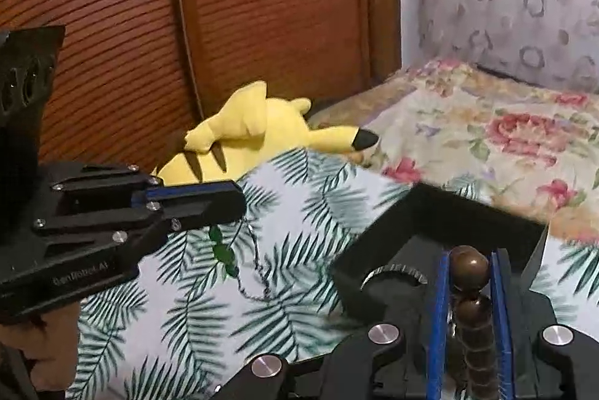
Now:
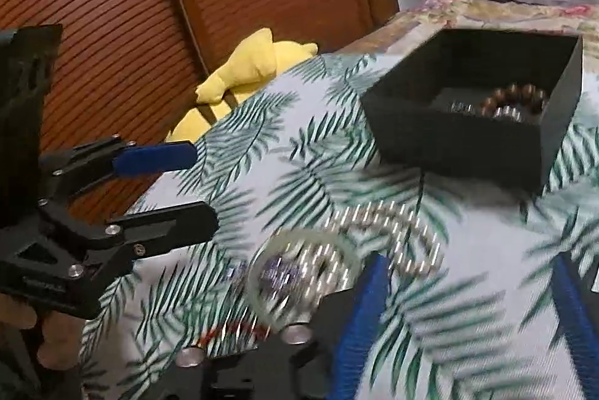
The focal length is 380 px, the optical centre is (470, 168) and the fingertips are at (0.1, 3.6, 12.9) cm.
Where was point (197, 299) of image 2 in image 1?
out of view
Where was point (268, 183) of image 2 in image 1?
[242, 303]
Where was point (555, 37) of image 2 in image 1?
[522, 221]
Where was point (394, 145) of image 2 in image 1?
[356, 309]
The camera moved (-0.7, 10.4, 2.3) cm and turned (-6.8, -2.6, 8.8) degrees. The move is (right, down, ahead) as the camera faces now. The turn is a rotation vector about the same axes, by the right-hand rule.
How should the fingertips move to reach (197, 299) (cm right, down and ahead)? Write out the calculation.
In image 1: out of view, so can't triangulate
Estimated depth ≈ 20.1 cm
Right of the camera ≈ -18.9 cm
Down from the camera ≈ 9.1 cm
From the fingertips = (right, down, depth) − fingertips = (-18.9, 9.1, 20.1) − (0.1, 3.6, 12.9) = (-19.0, 5.5, 7.2) cm
Between the fingers? no
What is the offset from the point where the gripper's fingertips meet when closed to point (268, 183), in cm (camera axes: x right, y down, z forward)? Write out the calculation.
In image 1: (242, 303)
Lens distortion: too large to triangulate
Estimated depth ≈ 28.6 cm
Right of the camera ≈ -17.0 cm
Down from the camera ≈ 1.3 cm
From the fingertips = (right, down, depth) − fingertips = (-17.0, 1.3, 28.6) − (0.1, 3.6, 12.9) = (-17.1, -2.3, 15.7) cm
Between the fingers? no
